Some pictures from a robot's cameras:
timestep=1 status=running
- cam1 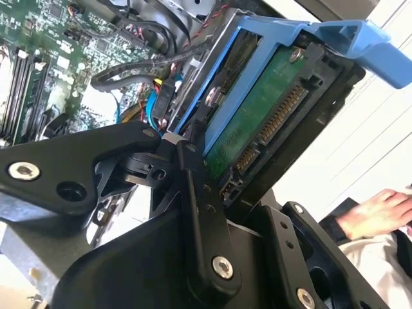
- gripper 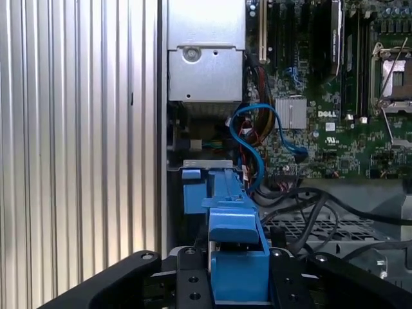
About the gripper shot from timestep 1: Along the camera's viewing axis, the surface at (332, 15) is 28.8 centimetres out.
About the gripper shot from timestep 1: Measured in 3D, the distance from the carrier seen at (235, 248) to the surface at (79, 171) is 33.5 centimetres.
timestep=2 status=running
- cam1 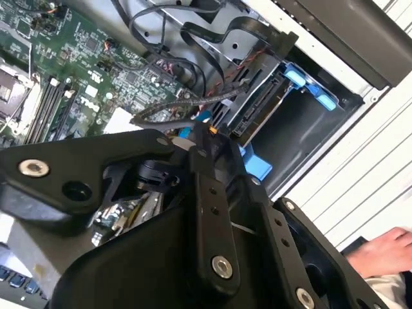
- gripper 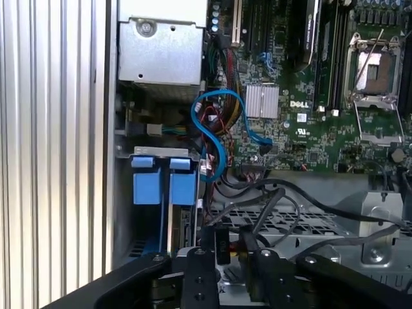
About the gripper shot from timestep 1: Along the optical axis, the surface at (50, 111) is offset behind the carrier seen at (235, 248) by 26.4 centimetres.
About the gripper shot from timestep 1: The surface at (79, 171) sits 37.8 centimetres from the camera.
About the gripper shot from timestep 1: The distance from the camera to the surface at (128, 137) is 37.9 centimetres.
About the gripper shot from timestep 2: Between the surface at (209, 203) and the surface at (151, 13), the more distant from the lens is the surface at (209, 203).
